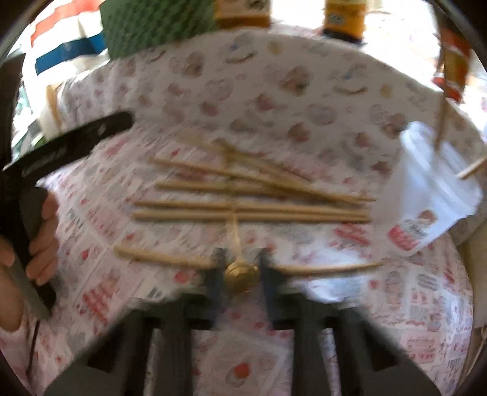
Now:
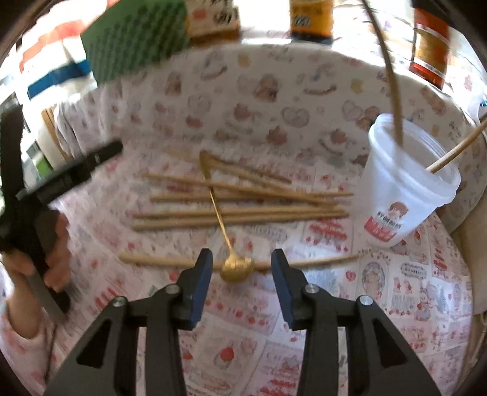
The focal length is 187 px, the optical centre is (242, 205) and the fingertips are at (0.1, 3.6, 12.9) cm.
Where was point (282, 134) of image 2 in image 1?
[305, 131]
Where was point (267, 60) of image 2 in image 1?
[299, 51]
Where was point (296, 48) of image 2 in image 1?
[331, 44]
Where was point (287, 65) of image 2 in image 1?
[320, 59]
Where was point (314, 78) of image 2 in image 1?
[346, 76]
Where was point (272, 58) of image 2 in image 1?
[305, 50]
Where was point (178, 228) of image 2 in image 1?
[188, 220]
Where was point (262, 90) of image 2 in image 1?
[289, 82]
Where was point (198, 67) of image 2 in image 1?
[223, 50]
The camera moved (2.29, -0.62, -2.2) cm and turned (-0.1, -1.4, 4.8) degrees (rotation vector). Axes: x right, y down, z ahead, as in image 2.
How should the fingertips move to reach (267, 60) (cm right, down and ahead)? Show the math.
Same point in image 1: (299, 51)
Lens distortion: too large to triangulate
Depth ≈ 16.2 cm
Right of the camera ≈ 2.8 cm
Down from the camera ≈ -16.3 cm
Offset = (right, down, depth) - fingertips = (2.8, -16.3, 16.2) - (0.1, 3.6, 12.9) = (2.7, -19.9, 3.3) cm
Between the fingers? no
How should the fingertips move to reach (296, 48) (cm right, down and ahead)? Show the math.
Same point in image 1: (331, 44)
Lens distortion: too large to triangulate
Depth ≈ 14.2 cm
Right of the camera ≈ 5.8 cm
Down from the camera ≈ -16.9 cm
Offset = (right, down, depth) - fingertips = (5.8, -16.9, 14.2) - (0.1, 3.6, 12.9) = (5.7, -20.5, 1.3) cm
Between the fingers? no
